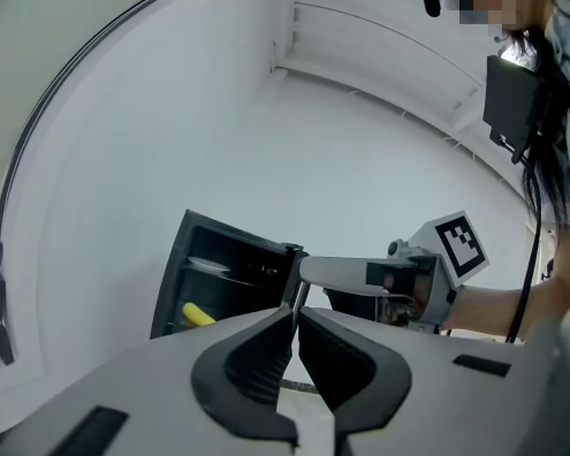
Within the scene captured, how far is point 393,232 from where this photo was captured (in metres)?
1.257

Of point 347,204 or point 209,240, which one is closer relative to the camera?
point 209,240

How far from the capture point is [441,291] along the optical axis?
0.109 metres

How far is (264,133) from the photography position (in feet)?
4.375

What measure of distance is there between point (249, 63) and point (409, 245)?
159.7cm

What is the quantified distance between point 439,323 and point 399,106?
2.089 m

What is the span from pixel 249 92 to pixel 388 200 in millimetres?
1490

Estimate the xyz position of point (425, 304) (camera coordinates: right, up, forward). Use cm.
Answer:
(11.5, -6.5, 11.2)

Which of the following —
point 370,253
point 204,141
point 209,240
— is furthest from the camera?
point 370,253

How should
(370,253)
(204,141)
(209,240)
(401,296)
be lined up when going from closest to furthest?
(401,296)
(209,240)
(204,141)
(370,253)

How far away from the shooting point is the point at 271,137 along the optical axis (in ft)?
4.362

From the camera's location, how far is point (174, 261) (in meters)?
0.451

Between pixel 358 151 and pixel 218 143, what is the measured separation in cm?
113.8

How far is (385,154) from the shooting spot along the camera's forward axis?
134.7 centimetres

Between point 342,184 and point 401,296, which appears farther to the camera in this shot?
point 342,184

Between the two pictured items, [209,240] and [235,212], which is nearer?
[209,240]

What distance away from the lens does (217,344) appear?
65 millimetres

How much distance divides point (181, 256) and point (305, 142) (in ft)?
4.173

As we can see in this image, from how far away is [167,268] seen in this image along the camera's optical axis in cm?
44.2

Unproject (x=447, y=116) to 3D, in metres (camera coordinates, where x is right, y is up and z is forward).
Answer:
(1.792, 1.231, 1.251)

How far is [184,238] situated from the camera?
464 millimetres

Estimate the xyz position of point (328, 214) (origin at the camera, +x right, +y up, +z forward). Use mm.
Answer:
(326, 98, 1264)

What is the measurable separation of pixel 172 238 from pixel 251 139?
0.955m
